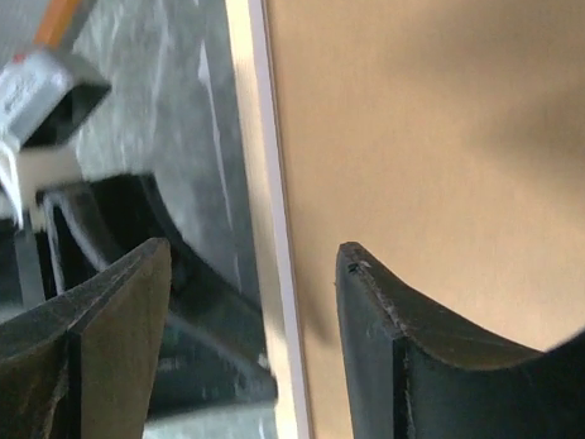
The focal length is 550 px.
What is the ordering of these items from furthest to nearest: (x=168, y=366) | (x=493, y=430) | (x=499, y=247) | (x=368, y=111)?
(x=168, y=366), (x=368, y=111), (x=499, y=247), (x=493, y=430)

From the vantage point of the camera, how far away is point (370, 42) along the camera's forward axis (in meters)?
0.21

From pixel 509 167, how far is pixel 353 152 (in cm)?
6.5

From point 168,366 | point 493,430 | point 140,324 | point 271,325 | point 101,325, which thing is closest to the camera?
point 493,430

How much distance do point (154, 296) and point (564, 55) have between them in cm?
13.5

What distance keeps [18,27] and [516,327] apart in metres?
0.44

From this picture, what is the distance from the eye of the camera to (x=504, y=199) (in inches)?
7.32

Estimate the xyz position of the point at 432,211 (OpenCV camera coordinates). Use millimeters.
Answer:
(52, -3, 207)

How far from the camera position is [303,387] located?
269mm

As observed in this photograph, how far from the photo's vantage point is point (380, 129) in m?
0.21

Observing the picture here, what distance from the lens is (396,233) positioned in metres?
0.22

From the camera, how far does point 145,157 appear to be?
1.143 feet

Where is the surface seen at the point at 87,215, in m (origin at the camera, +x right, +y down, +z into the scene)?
(-0.084, -0.002, 0.222)

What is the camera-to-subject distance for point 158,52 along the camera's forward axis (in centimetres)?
31.0

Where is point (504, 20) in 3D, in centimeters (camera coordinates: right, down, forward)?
(6.7, -6.3, 17.0)

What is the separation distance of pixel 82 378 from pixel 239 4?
0.19m

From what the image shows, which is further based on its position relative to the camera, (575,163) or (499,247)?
(499,247)

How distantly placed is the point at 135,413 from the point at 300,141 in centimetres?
15.5

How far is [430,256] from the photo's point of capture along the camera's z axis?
0.21m

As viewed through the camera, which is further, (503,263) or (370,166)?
(370,166)

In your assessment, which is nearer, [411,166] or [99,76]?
[411,166]

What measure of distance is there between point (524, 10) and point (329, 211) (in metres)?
0.11

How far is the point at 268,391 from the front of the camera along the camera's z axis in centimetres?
26.5
